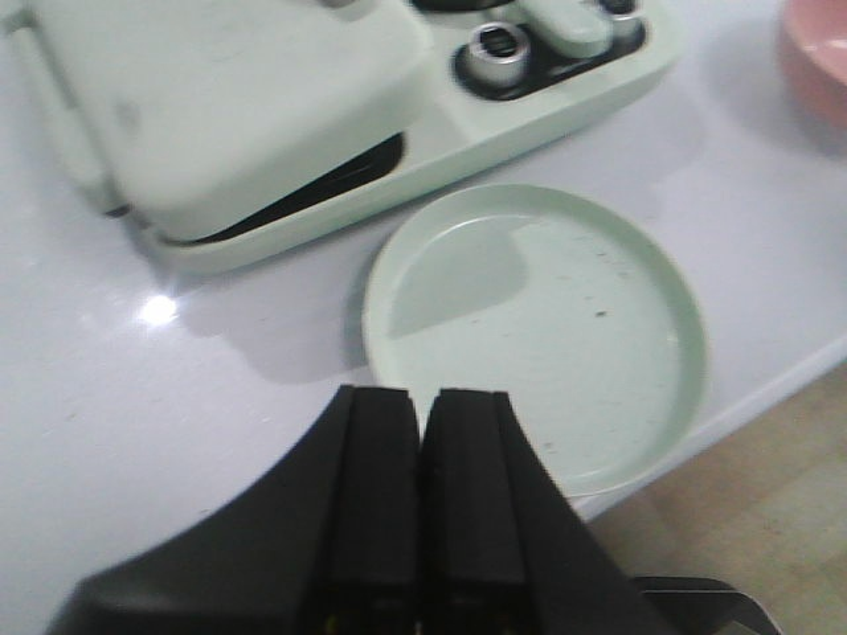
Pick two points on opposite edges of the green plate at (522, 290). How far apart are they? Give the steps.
Physical span ≈ 18.8 cm
Edges: (384, 248), (696, 407)
Span in the image = √((696 − 384)² + (407 − 248)²) = 350 px
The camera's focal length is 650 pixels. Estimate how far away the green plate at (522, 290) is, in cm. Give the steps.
Depth = focal length × physical span / span in the image = 650 × 18.8 / 350 = 34.9 cm
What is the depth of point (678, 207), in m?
0.421
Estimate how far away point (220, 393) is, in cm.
35.2
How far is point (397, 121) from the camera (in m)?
0.311
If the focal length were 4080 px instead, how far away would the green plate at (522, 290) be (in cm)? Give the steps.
Depth = focal length × physical span / span in the image = 4080 × 18.8 / 350 = 219.2 cm
